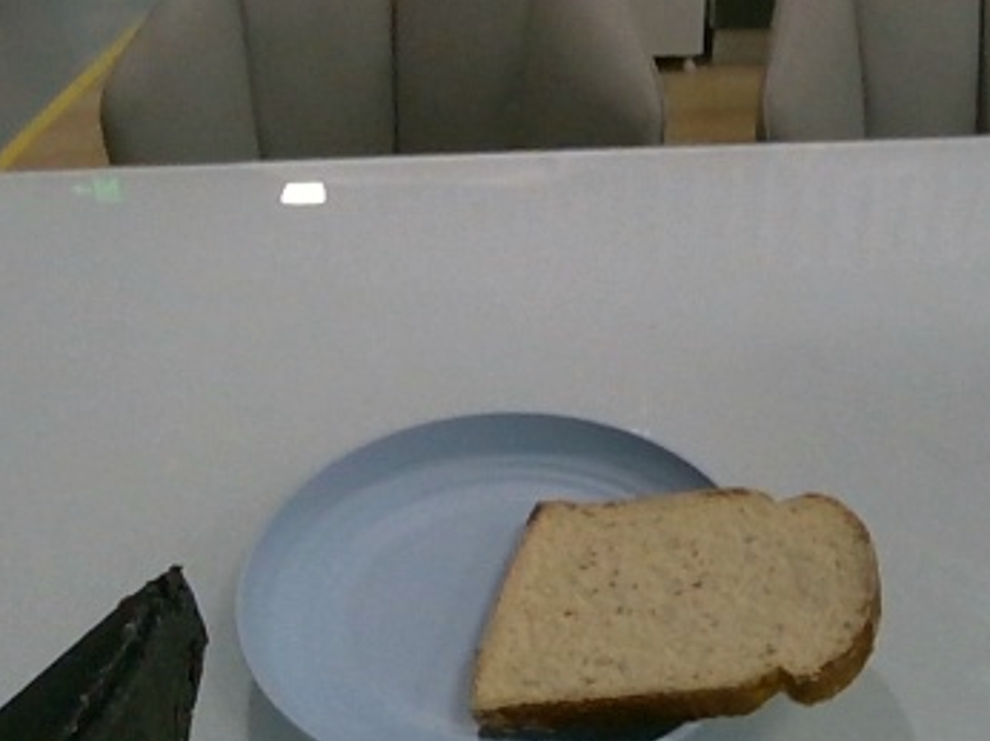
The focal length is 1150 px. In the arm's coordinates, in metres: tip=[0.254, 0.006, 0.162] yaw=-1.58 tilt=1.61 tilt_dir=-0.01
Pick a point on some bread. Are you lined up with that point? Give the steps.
Bread: pixel (670, 605)
Spot straight below the gripper: below the image
Error right in the image ≈ 0.048 m
Error up in the image ≈ 0.226 m
Image right, in the arm's axes = (cos(yaw), sin(yaw)) = (cos(-1.58), sin(-1.58)) = (-0.009, -1.000)
Image up, in the arm's axes = (-sin(yaw), cos(yaw)) = (1.000, -0.009)
Move = error right × image right + error up × image up = 0.048 × (-0.009, -1.000) + 0.226 × (1.000, -0.009) = (0.226, -0.050) m
Goal = tip + move = (0.254, 0.006) + (0.226, -0.050) = (0.480, -0.044) m
Distance to move = √(0.226² + (-0.050)²) = 0.231 m
Lined up (within 0.02 m)? 0.231 ≥ 0.02, so no
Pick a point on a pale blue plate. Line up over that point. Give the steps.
Pale blue plate: pixel (370, 587)
Spot straight below the gripper: below the image
Error right in the image ≈ -0.062 m
Error up in the image ≈ 0.270 m
Image right, in the arm's axes = (cos(yaw), sin(yaw)) = (cos(-1.58), sin(-1.58)) = (-0.009, -1.000)
Image up, in the arm's axes = (-sin(yaw), cos(yaw)) = (1.000, -0.009)
Move = error right × image right + error up × image up = -0.062 × (-0.009, -1.000) + 0.270 × (1.000, -0.009) = (0.271, 0.060) m
Goal = tip + move = (0.254, 0.006) + (0.271, 0.060) = (0.525, 0.066) m
Distance to move = √(0.271² + 0.060²) = 0.278 m
Lined up to begin with (within 0.02 m)? 0.278 ≥ 0.02, so no
